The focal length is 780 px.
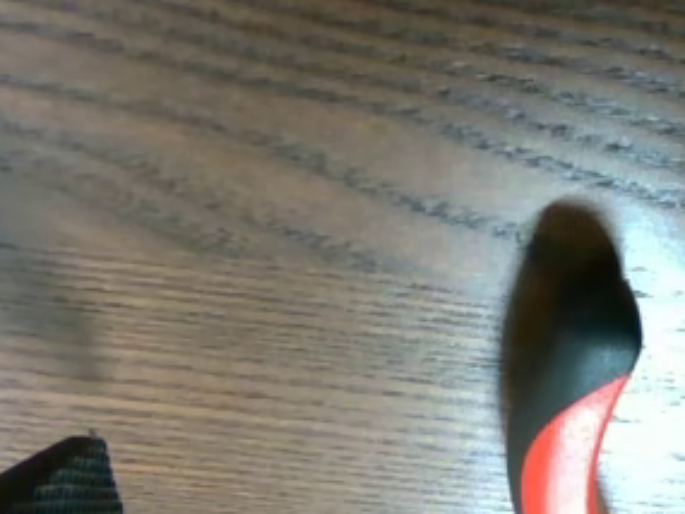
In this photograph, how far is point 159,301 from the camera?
0.349 ft

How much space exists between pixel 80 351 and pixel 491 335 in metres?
0.055

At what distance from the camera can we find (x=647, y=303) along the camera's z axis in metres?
0.097

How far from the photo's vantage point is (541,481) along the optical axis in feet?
0.326

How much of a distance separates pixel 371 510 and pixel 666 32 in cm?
8.5

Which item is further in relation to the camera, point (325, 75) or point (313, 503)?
point (313, 503)

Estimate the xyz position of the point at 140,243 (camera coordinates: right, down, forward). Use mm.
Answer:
(-24, -2, 101)

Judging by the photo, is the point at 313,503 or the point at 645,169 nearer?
the point at 645,169

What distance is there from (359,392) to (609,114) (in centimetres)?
5.2

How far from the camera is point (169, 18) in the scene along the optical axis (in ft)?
0.277

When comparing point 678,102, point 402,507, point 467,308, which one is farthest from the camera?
point 402,507

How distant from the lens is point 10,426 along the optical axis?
0.403 ft

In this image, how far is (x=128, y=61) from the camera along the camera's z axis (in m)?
0.088

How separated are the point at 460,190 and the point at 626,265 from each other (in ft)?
0.077

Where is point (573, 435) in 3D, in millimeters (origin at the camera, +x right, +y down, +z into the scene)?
(28, 22, 93)

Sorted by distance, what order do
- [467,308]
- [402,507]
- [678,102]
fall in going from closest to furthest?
[678,102] < [467,308] < [402,507]

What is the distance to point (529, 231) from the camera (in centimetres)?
9.3

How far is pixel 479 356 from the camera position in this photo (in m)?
0.105

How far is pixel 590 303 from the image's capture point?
89mm

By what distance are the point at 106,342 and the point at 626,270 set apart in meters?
0.069

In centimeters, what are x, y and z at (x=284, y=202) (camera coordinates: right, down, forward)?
(-0.6, -0.7, 9.5)
